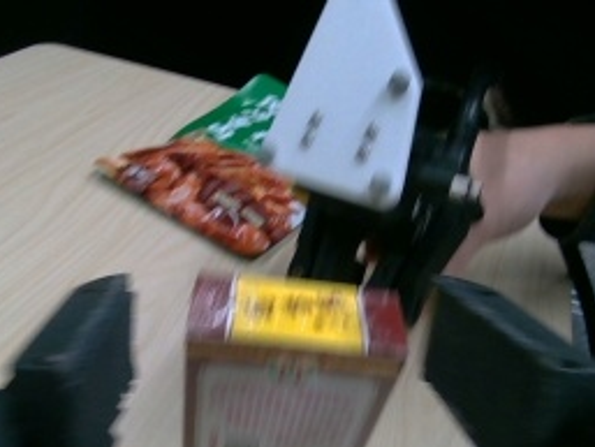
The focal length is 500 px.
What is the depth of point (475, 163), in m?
0.23
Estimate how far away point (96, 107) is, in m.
0.49
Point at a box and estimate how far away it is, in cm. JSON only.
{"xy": [295, 341], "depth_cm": 13.2}
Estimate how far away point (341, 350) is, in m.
0.13
